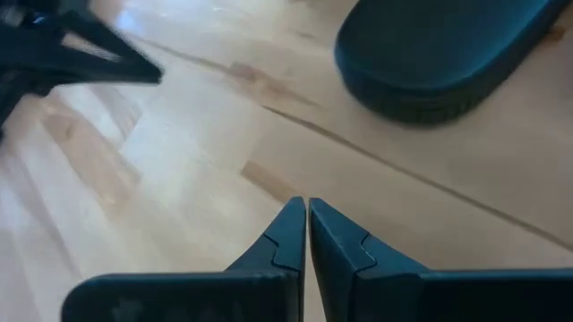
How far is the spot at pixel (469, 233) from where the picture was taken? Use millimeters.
~117 millimeters.

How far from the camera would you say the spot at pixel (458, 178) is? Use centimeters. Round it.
~13 centimeters.

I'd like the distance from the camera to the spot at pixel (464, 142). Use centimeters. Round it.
~13 centimeters.

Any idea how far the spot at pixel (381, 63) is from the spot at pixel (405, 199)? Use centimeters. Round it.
~6 centimeters.

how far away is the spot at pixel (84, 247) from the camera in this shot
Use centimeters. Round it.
~23 centimeters.

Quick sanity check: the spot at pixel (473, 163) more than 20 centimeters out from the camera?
No.

